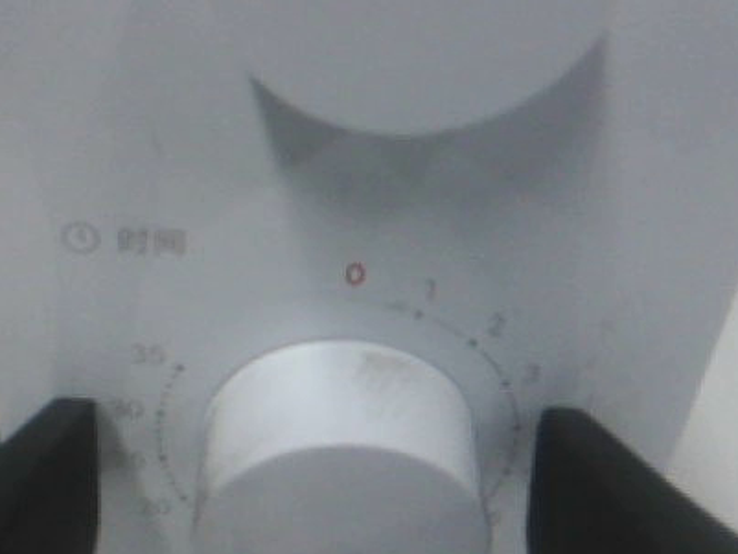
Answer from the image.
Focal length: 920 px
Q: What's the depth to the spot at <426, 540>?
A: About 11.4 centimeters
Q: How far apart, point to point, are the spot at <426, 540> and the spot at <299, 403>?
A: About 2.3 centimeters
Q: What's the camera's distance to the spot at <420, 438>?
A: About 10.7 centimeters
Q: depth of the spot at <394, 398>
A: About 11.0 centimeters
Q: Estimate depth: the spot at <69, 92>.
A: About 9.3 centimeters
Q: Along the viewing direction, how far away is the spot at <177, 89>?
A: About 9.4 centimeters
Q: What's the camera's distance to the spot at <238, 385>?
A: About 11.5 centimeters
